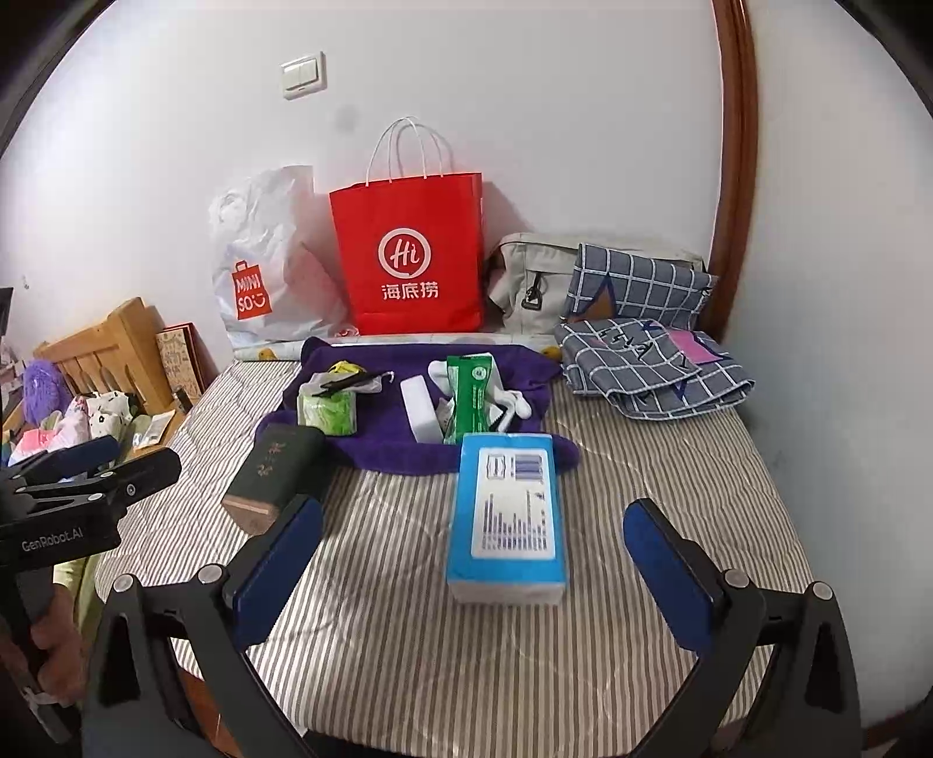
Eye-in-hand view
Vertical direction in the photo, the green packet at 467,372 to the blue tissue pack: down.
Pushing the blue tissue pack to the purple cloth at 383,443 moves it, in depth from the camera, farther
toward the blue tissue pack, the camera-relative depth direction for the green packet: closer
